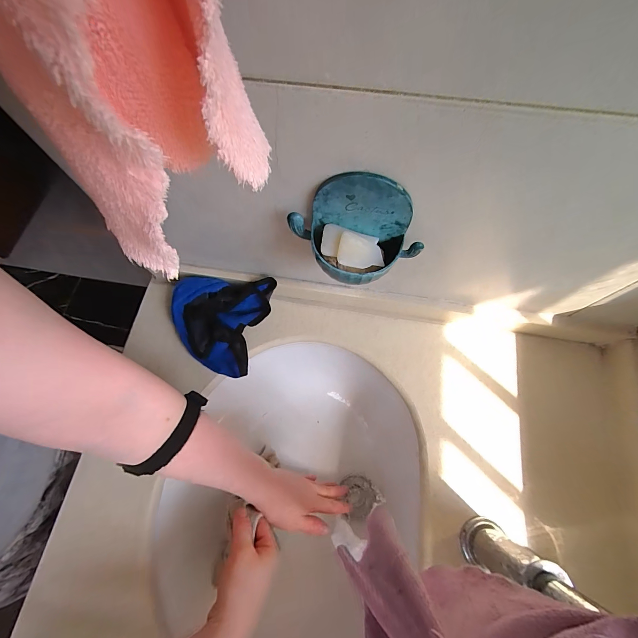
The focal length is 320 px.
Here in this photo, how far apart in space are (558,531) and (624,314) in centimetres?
27.9

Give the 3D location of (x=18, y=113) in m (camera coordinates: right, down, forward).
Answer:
(-0.251, -0.173, 0.266)

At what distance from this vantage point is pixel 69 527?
0.40m

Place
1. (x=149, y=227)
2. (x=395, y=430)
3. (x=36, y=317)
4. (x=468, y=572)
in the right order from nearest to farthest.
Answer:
(x=149, y=227), (x=36, y=317), (x=468, y=572), (x=395, y=430)

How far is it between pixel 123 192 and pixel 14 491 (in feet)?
1.43

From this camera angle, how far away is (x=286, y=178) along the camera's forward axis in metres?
0.28

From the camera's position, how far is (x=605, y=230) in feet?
0.85

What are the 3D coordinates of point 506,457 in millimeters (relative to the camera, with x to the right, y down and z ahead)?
(240, 177, 406)

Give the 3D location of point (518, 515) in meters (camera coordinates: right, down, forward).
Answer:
(0.242, 0.239, 0.386)

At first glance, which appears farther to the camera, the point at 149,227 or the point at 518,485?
the point at 518,485

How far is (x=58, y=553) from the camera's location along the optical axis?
1.262 feet

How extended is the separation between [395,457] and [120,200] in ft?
1.87

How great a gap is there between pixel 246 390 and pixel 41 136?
16.24 inches

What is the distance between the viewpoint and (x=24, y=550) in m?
0.43

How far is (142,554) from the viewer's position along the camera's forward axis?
393 millimetres

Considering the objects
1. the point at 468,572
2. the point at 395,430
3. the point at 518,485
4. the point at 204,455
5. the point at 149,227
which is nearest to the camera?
the point at 149,227

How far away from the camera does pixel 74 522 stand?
40.0 centimetres

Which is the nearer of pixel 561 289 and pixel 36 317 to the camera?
pixel 36 317

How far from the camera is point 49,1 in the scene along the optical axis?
0.05 meters

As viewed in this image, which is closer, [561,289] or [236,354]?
[561,289]

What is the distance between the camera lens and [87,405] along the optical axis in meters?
0.24

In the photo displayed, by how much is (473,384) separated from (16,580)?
677 mm

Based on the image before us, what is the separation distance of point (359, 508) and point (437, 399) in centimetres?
25.6
